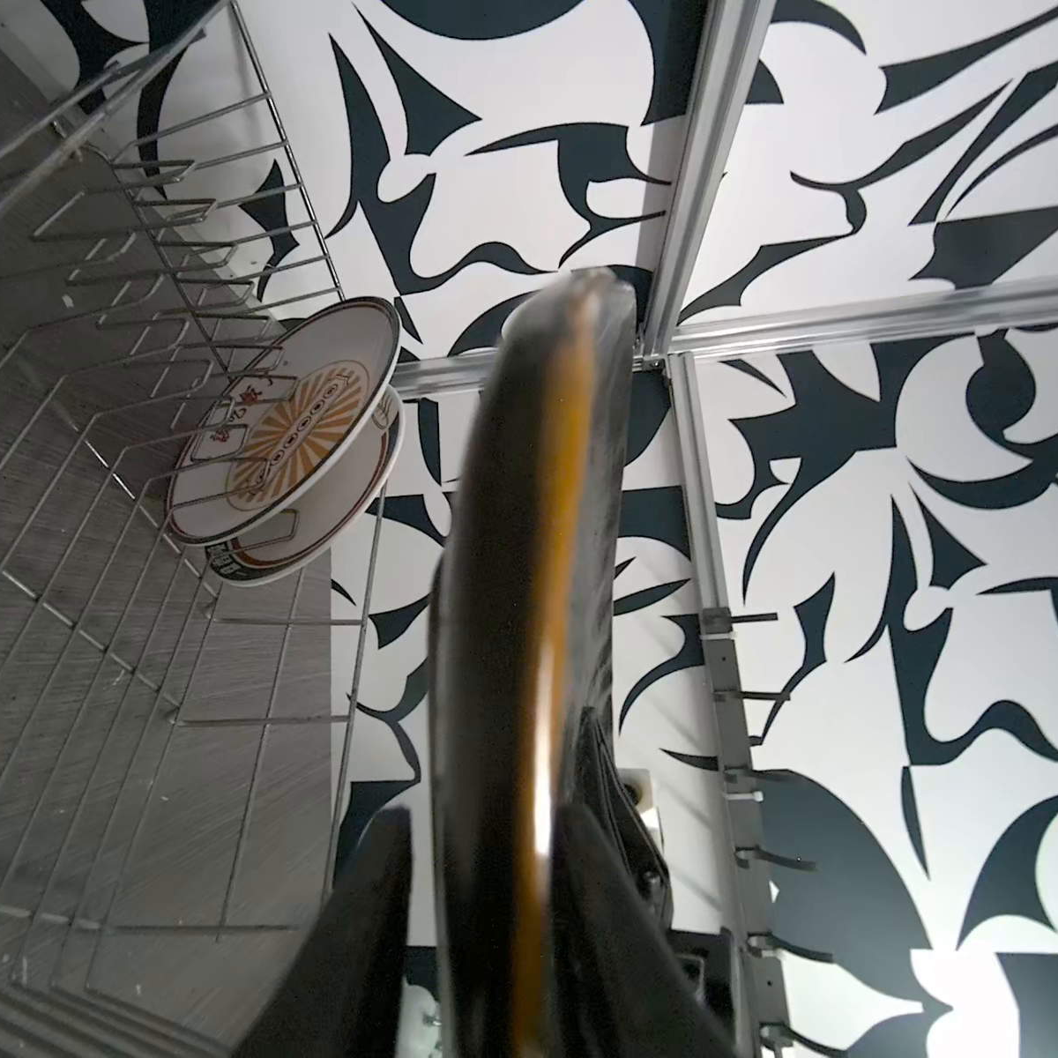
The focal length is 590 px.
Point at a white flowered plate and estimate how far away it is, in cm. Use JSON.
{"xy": [288, 420], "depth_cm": 41.5}
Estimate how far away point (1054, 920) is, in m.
0.59
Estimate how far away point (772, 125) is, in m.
0.45
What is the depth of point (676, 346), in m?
0.73
